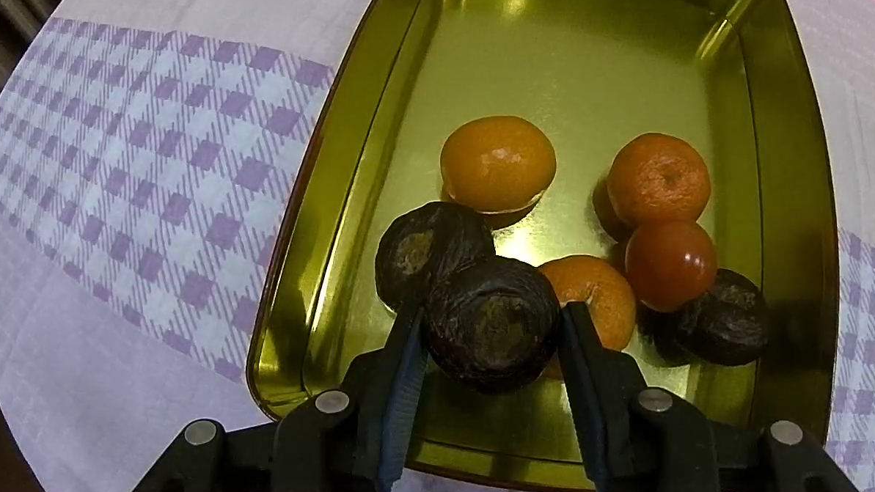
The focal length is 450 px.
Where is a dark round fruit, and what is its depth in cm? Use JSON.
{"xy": [490, 332], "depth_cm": 10.5}
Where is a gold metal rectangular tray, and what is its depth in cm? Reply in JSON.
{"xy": [604, 25], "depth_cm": 20.7}
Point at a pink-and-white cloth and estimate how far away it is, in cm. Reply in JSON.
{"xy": [127, 180], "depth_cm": 15.9}
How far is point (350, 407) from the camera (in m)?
0.075
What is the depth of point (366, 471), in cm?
6.3
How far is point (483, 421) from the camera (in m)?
0.140
